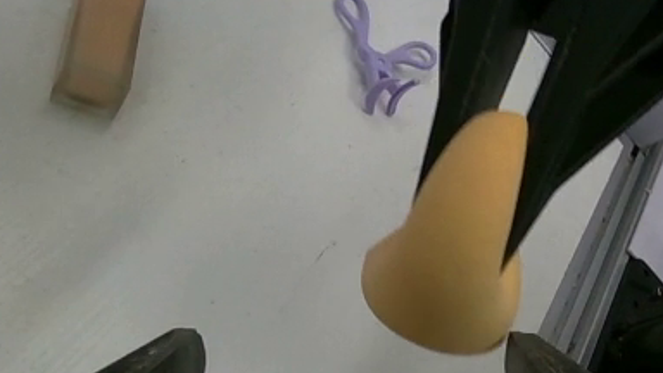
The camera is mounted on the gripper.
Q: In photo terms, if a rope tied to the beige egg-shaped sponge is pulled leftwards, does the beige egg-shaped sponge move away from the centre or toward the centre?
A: toward the centre
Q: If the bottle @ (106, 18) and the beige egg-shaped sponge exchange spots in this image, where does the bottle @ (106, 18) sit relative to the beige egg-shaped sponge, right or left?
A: right
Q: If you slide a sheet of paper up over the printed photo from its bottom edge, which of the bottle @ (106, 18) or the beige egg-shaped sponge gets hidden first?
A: the beige egg-shaped sponge
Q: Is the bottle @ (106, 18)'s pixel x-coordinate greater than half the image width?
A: no
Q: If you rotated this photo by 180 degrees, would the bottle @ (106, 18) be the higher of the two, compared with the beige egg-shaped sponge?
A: no
